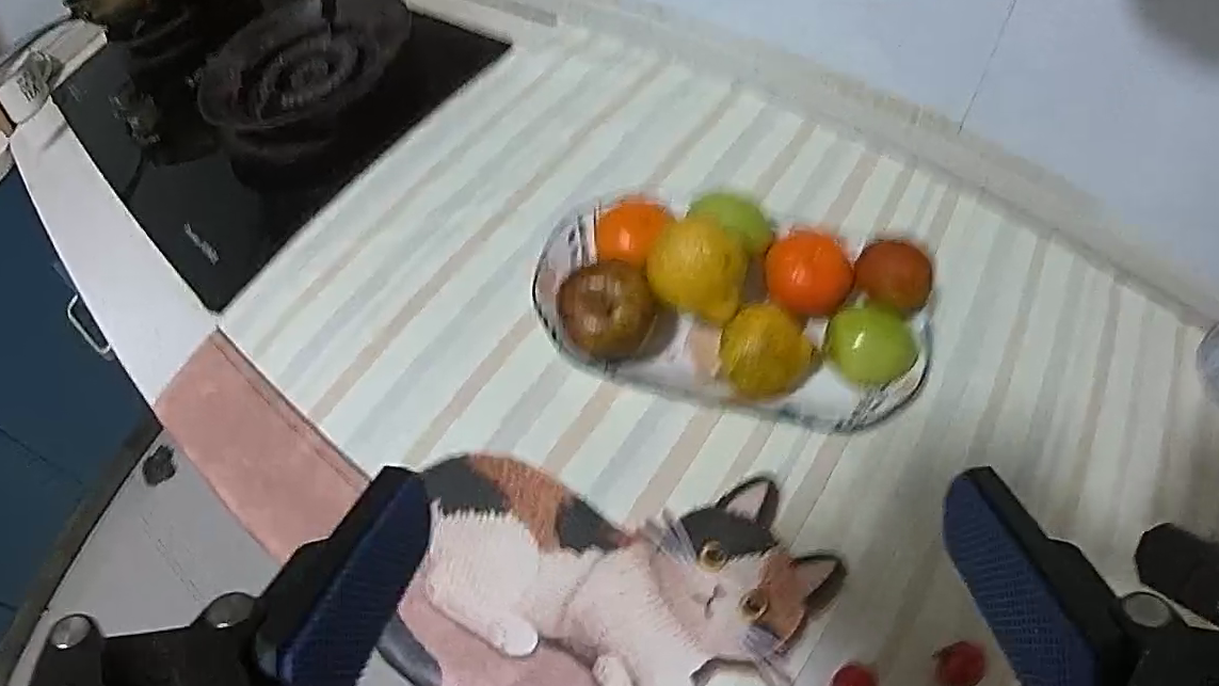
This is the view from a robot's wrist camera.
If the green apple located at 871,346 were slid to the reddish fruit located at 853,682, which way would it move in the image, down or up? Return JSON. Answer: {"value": "down"}
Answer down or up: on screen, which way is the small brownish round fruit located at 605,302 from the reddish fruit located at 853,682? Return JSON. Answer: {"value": "up"}
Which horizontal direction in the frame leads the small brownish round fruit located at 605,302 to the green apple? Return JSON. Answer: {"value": "right"}
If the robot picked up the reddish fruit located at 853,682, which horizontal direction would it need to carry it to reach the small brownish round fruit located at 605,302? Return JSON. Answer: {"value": "left"}
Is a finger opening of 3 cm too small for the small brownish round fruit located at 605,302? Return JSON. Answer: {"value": true}
